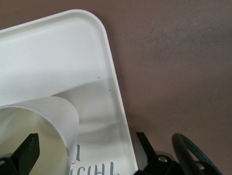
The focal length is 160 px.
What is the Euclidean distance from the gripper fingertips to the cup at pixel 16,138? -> 7.1 centimetres
